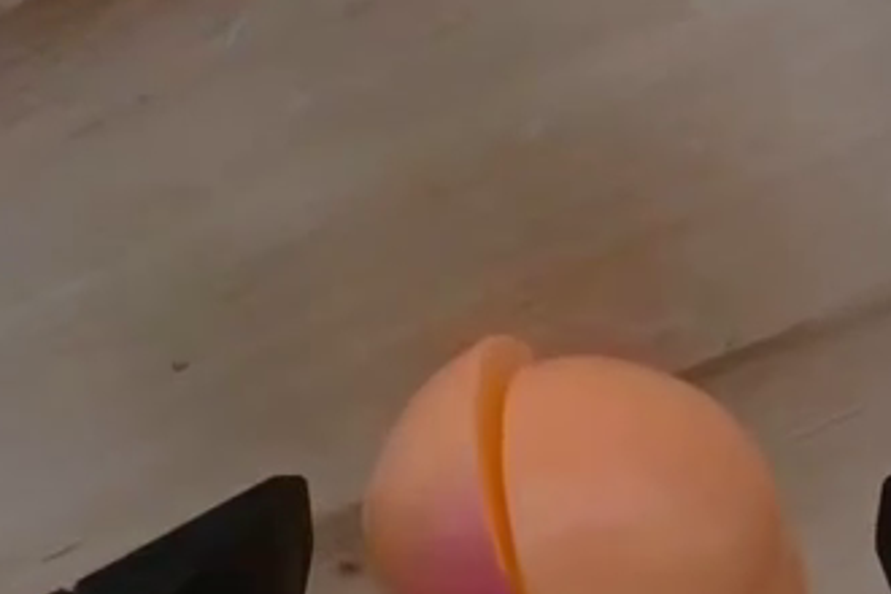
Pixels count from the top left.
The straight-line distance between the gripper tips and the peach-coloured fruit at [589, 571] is 0.8 in.
